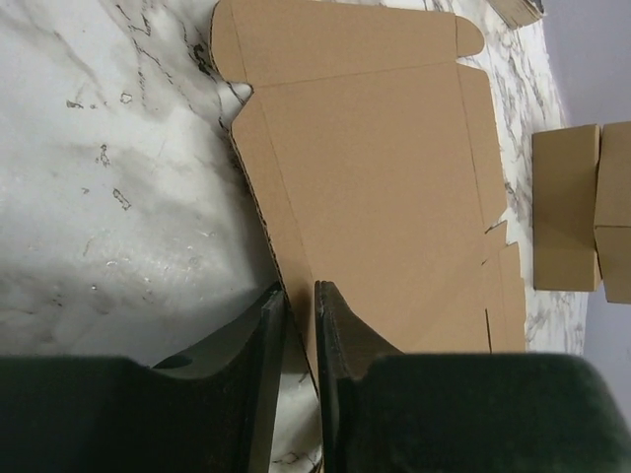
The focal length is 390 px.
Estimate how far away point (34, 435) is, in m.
0.029
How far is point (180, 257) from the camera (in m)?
0.121
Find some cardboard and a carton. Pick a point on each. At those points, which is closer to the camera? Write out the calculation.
Cardboard: at (566, 153), depth ≈ 42.0 cm
Carton: at (612, 221), depth ≈ 36.8 cm
Depths: 36.8 < 42.0
Closer: carton
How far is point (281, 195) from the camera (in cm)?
14.8
